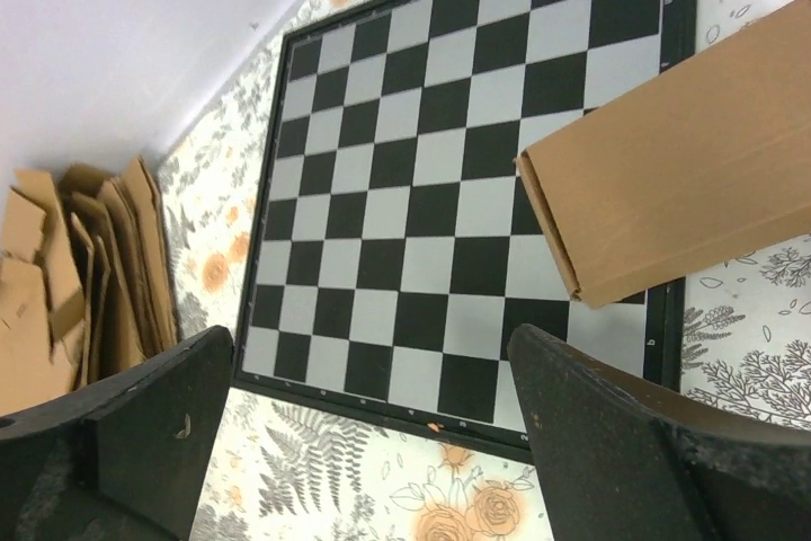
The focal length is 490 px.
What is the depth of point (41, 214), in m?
0.55
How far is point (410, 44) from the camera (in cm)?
34.9
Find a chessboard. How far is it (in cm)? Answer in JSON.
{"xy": [398, 214], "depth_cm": 32.9}
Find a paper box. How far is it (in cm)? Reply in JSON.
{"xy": [691, 159], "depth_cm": 20.8}
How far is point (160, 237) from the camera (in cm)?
52.7
